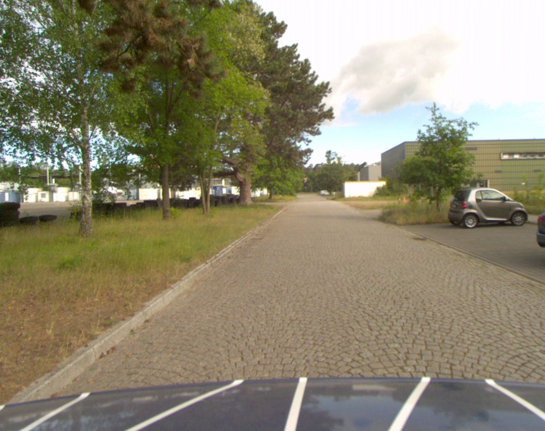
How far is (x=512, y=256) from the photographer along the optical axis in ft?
28.4

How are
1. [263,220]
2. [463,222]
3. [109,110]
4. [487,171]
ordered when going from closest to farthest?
[109,110] → [463,222] → [263,220] → [487,171]

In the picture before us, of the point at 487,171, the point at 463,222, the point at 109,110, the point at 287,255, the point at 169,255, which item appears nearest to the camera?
the point at 169,255

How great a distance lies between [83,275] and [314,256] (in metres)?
5.24

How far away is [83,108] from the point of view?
453 inches

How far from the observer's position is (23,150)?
1022 centimetres

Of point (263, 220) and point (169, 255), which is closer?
point (169, 255)

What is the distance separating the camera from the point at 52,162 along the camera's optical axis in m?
11.6

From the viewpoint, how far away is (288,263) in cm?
846

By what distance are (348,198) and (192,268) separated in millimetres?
45974

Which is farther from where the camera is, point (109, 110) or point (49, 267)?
point (109, 110)

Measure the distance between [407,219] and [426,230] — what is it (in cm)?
190

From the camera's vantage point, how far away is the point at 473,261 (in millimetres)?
8460

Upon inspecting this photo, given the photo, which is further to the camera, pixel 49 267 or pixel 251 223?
pixel 251 223

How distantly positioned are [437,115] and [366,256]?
11626 millimetres

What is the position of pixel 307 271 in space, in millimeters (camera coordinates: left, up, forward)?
(-773, -1155, 7644)

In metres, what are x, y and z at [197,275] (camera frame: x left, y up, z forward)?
(1.44, -1.17, 7.50)

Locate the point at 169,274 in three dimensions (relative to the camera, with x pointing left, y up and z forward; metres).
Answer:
(1.78, -1.03, 6.70)

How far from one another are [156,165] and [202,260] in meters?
7.92

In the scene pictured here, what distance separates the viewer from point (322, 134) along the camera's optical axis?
3170 cm

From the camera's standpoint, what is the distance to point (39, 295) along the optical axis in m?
5.38

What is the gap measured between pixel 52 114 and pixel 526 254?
44.2 ft

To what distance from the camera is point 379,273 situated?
7231 mm
